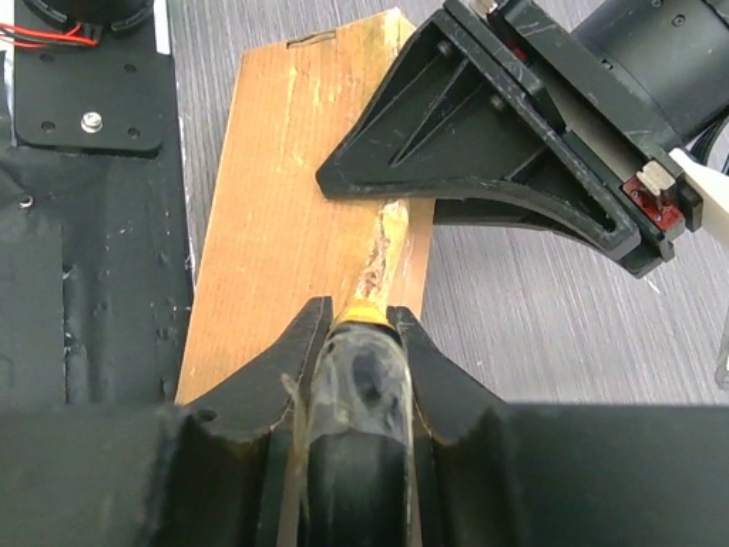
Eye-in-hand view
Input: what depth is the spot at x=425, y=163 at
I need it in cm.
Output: 19.5 cm or so.
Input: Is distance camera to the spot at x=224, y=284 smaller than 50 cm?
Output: yes
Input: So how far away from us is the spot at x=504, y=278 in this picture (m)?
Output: It's roughly 0.393 m from the lens.
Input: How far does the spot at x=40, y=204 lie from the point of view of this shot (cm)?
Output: Roughly 26.7 cm.
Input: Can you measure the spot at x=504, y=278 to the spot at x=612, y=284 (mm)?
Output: approx 112 mm
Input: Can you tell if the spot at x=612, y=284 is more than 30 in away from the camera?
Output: no
